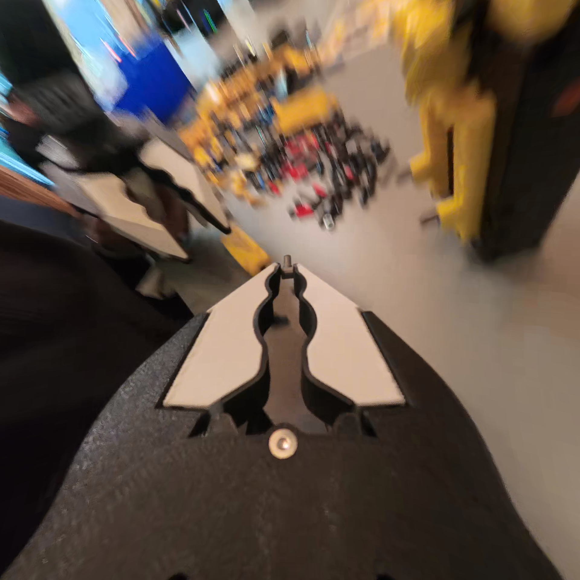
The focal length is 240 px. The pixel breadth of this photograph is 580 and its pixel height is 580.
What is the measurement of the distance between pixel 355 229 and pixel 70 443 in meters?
0.258

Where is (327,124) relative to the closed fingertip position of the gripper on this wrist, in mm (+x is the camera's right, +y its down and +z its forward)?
(37, -151, 90)

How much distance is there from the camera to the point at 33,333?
0.193 meters

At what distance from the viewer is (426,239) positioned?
0.153 m

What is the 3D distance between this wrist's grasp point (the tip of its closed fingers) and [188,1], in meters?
0.915

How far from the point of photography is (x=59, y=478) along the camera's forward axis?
0.530 ft

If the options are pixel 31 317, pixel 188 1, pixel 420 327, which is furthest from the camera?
pixel 188 1

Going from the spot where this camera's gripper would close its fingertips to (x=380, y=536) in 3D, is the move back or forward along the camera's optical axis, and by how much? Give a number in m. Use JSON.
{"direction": "back", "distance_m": 0.112}

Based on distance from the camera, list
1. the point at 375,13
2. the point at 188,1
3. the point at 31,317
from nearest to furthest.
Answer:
1. the point at 31,317
2. the point at 375,13
3. the point at 188,1

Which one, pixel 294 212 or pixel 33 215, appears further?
pixel 33 215

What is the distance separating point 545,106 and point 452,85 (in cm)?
2.8

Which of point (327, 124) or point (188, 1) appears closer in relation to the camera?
point (327, 124)

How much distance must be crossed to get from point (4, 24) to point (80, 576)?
0.811 feet

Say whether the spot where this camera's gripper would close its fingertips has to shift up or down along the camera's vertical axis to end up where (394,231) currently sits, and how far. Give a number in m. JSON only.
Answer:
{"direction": "up", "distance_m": 0.026}

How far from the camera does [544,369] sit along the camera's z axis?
4.14 inches

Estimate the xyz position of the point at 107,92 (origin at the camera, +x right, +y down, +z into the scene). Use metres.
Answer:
(-0.380, -0.413, 0.508)

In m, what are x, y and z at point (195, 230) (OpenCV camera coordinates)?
(-0.120, -0.075, 0.308)

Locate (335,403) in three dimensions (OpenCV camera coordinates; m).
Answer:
(0.013, 0.032, 0.068)

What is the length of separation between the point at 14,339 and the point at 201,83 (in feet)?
2.005

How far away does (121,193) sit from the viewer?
17.0 centimetres

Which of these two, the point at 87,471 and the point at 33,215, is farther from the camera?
the point at 33,215

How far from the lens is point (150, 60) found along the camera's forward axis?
48.7 centimetres

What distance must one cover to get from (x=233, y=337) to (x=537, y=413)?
5.07 inches

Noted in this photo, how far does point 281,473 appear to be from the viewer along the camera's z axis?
0.048 metres

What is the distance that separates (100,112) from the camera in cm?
20.0

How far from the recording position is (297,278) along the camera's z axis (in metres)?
0.132

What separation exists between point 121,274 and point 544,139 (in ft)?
1.257
